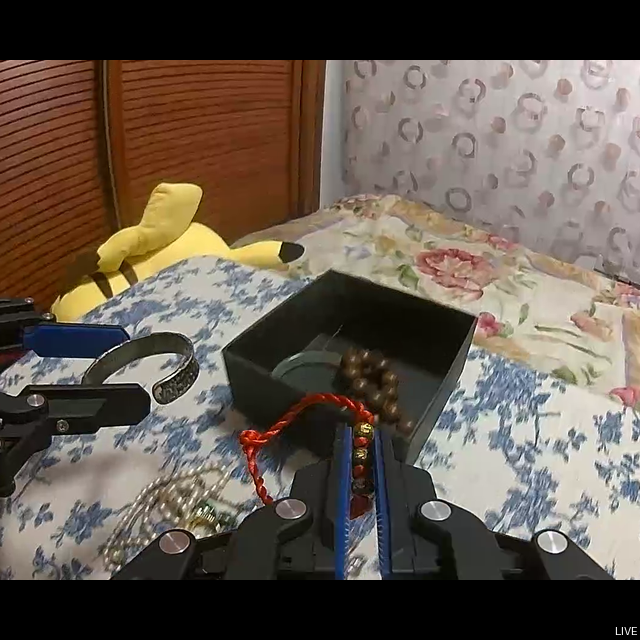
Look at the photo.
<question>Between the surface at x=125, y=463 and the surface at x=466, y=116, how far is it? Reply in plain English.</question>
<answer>It's about 2.08 metres.</answer>
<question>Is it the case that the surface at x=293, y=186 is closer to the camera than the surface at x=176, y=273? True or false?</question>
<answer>false</answer>
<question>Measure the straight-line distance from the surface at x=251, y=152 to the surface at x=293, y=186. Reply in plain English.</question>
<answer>Around 0.27 metres.</answer>
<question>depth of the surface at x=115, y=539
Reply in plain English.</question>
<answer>0.17 metres.</answer>
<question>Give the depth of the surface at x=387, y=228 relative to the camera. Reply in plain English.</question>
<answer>1.26 metres from the camera.</answer>
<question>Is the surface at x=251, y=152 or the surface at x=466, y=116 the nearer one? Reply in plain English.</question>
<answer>Looks like the surface at x=251, y=152.</answer>
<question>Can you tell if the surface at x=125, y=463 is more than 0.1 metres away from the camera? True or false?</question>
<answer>true</answer>
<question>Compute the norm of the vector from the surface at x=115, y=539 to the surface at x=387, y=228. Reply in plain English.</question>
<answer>Just about 1.22 metres.</answer>
